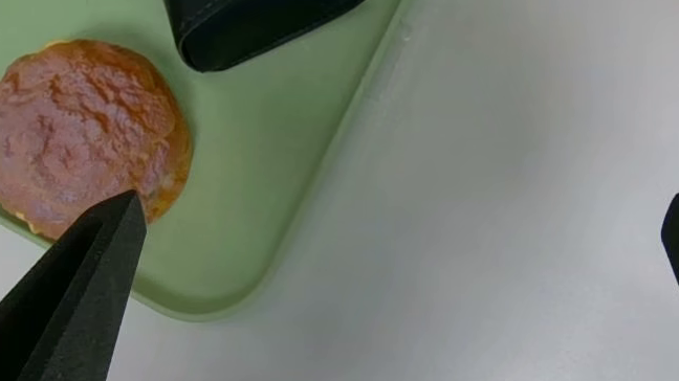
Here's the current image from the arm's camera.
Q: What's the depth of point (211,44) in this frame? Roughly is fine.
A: Roughly 25 cm
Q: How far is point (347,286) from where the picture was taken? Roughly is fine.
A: Roughly 26 cm
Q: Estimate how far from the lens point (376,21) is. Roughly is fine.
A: Roughly 27 cm
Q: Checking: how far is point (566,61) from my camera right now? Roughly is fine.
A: Roughly 26 cm
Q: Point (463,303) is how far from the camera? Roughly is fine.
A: Roughly 26 cm
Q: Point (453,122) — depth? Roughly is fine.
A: Roughly 26 cm
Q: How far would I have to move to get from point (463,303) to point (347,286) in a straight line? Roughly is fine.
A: Roughly 4 cm
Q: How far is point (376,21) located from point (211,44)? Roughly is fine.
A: Roughly 6 cm
